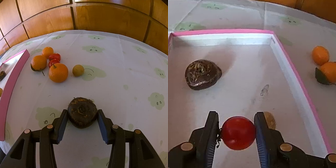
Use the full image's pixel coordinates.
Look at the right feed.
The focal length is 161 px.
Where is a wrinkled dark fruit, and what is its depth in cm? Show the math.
Location: (202, 74)
Endpoints: (185, 79), (219, 67)
Apparent size = sqrt((219 - 185)^2 + (79 - 67)^2) = 36 px
True size: about 4.9 cm
Distance = focal length * true size / apparent size = 161 * 4.9 / 36 = 21.9 cm
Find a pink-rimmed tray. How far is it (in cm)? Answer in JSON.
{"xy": [294, 72], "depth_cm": 22.2}
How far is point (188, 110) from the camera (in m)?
0.194
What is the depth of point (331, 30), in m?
0.413
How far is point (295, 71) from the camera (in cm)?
22.2
